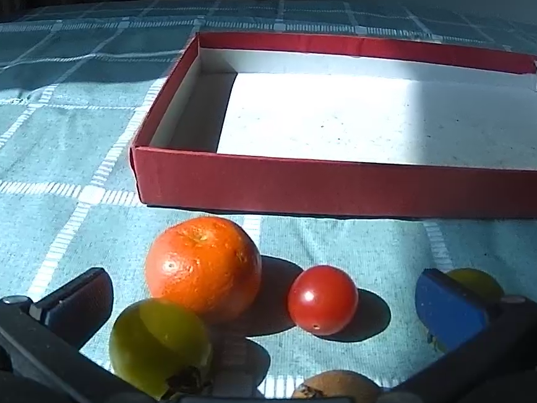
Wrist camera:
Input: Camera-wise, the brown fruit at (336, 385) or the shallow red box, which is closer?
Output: the brown fruit
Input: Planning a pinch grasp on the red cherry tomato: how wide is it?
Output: 26 millimeters
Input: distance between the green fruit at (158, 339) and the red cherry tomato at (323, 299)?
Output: 61 millimeters
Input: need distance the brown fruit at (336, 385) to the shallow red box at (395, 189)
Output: 113 millimeters
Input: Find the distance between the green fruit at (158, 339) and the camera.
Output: 131 millimeters
